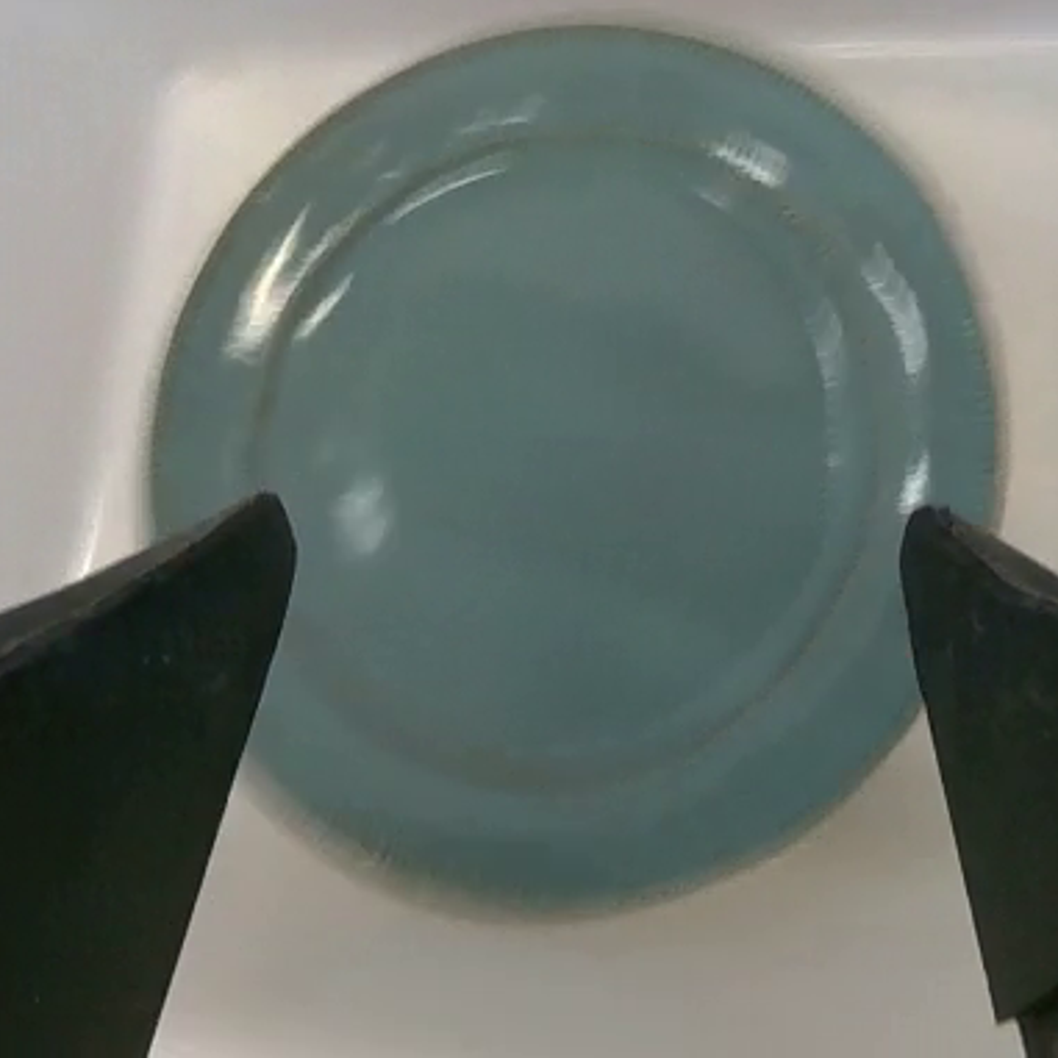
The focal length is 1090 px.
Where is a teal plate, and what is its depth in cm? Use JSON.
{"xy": [587, 337], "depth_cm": 27.4}
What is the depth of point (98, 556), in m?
0.35
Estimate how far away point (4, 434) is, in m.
0.34
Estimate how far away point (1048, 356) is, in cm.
29.1
